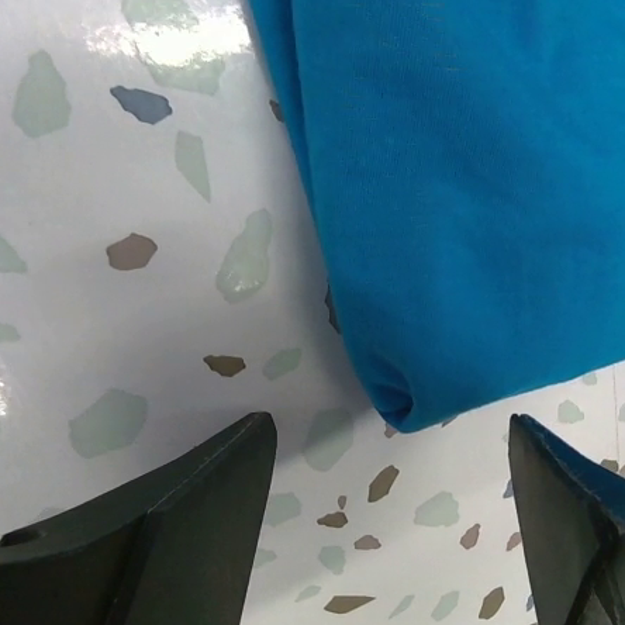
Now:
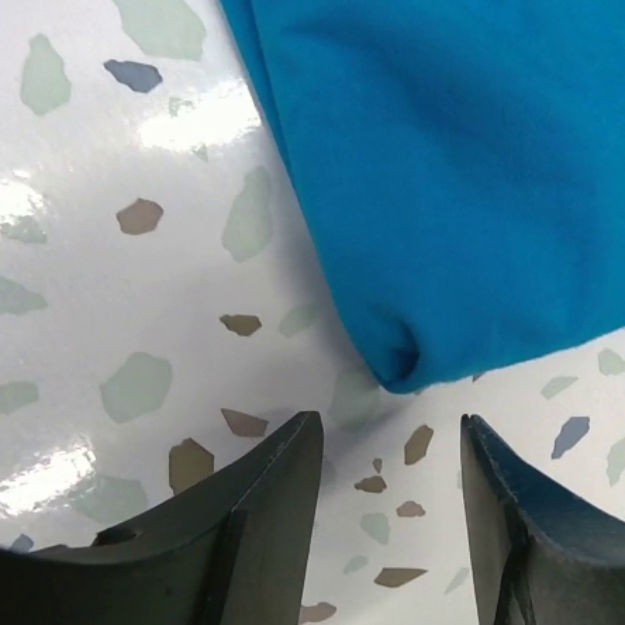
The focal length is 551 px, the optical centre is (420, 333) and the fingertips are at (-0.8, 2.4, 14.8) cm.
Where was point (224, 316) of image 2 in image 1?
[208, 356]
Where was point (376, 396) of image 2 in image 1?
[350, 439]
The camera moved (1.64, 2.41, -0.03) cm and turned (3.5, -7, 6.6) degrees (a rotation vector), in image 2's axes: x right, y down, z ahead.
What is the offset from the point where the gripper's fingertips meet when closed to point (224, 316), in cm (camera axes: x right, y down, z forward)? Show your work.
Match in image 1: (208, 356)
Lens distortion: small
Without the rotation = (208, 356) rotated by (-3.5, 7, -6.6) degrees = (287, 408)
Shift in y = 408 - 316 = 92 px
Pixels from centre = 408 - 333 = 75 px
Depth = (focal length * move down - pixels from centre * move ahead) / shift = (551 * 2.41 - 75 * (-0.03)) / 92 = (1327.91 - (-2.25)) / 92 = 1330.16 / 92 = 14.5 cm
Right of the camera = (x - centre x) * depth / focal length = (224 - 420) * 14.5 / 551 = -5.2 cm
Down from the camera = (y - centre y) * depth / focal length = (316 - 333) * 14.5 / 551 = -0.4 cm
Offset = (right, down, depth) - fingertips = (-5.2, -0.4, 14.5) - (-0.8, 2.4, 14.8) = (-4.4, -2.8, -0.3) cm
If I closed now, would that point be between the fingertips? no
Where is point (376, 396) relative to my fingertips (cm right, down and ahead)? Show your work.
Match in image 1: (350, 439)
Lens distortion: small
Without the rotation = (350, 439) rotated by (-3.5, 7, -6.6) degrees = (432, 477)
Shift in y = 477 - 396 = 81 px
Pixels from centre = 477 - 333 = 144 px
Depth = (focal length * move down - pixels from centre * move ahead) / shift = (551 * 2.41 - 144 * (-0.03)) / 81 = (1327.91 - (-4.32)) / 81 = 1332.23 / 81 = 16.4 cm
Right of the camera = (x - centre x) * depth / focal length = (376 - 420) * 16.4 / 551 = -1.3 cm
Down from the camera = (y - centre y) * depth / focal length = (396 - 333) * 16.4 / 551 = 1.9 cm
Offset = (right, down, depth) - fingertips = (-1.3, 1.9, 16.4) - (-0.8, 2.4, 14.8) = (-0.5, -0.5, 1.6) cm
If I closed now, would that point be between the fingertips? maybe
